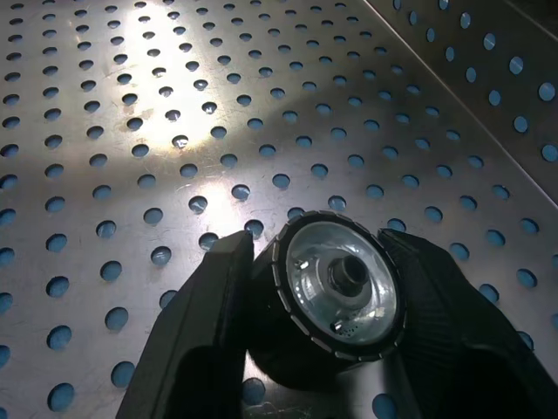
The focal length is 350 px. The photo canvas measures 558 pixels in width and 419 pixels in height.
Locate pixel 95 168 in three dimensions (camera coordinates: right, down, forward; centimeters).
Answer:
(-6.6, -1.5, 12.2)

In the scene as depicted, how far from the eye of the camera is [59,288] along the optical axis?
0.326 feet

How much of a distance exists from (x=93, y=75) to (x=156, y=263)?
99 mm

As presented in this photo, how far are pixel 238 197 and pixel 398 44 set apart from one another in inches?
4.85

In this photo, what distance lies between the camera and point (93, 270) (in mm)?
102

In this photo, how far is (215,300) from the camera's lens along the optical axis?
2.84 inches

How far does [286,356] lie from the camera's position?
8.1 centimetres

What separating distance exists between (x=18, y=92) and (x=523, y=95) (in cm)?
20.1

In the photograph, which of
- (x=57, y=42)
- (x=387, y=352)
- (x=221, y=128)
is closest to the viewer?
(x=387, y=352)

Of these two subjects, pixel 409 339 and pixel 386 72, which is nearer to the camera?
pixel 409 339

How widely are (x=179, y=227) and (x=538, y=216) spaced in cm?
12.6

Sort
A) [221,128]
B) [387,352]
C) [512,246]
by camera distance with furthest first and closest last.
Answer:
[221,128], [512,246], [387,352]

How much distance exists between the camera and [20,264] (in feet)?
0.334

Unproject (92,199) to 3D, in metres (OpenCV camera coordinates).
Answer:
(-0.063, -0.004, 0.115)

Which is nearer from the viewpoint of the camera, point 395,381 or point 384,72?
point 395,381

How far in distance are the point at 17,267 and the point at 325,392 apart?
0.314 ft

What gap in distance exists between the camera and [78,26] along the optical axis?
0.553ft

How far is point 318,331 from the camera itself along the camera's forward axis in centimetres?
7.4

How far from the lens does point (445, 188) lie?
12.7 centimetres

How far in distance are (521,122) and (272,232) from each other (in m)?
0.104

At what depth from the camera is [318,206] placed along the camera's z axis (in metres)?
0.119

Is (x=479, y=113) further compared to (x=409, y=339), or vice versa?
(x=479, y=113)

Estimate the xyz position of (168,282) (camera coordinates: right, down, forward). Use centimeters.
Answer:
(-3.3, 2.1, 10.1)
